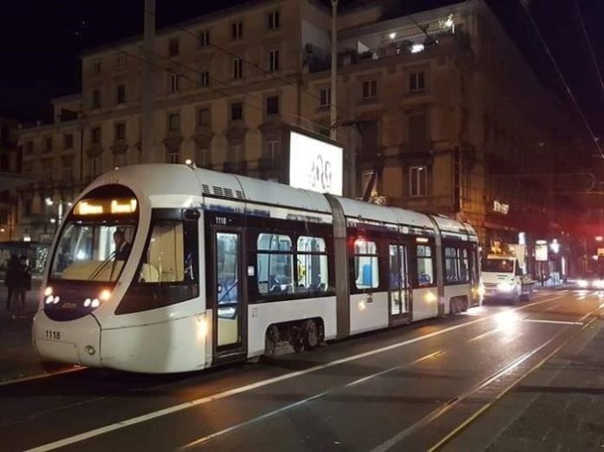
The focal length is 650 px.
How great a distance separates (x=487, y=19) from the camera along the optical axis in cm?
4631

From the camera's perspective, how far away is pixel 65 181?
63844 millimetres

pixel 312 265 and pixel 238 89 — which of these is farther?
pixel 238 89

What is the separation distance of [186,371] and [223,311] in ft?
3.50

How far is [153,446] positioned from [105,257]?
3.73 metres

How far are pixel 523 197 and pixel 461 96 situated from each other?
649 inches

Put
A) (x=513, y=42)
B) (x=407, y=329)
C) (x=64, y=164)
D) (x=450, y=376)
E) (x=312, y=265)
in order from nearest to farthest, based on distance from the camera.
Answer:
(x=450, y=376)
(x=312, y=265)
(x=407, y=329)
(x=513, y=42)
(x=64, y=164)

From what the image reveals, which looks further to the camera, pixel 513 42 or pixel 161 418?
pixel 513 42

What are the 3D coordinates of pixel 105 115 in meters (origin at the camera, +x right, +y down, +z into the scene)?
(-17.96, -10.07, 59.81)

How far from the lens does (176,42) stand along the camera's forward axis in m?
54.5

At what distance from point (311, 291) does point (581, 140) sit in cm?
6566

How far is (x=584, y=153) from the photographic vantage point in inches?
2783

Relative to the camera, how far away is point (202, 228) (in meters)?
9.67

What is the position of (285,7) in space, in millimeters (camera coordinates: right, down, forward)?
(-1267, -16368, 49000)

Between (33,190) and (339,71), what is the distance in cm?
3686

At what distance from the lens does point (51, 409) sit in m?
7.80

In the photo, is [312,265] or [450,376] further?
[312,265]

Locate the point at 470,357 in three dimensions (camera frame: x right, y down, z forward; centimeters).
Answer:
(319, 249, 1238)

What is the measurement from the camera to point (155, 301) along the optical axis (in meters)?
8.88

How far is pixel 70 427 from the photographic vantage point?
22.8ft

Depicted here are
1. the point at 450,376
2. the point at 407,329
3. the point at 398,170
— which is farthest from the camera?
the point at 398,170

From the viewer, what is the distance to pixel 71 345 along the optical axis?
340 inches

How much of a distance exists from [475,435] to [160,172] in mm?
5654
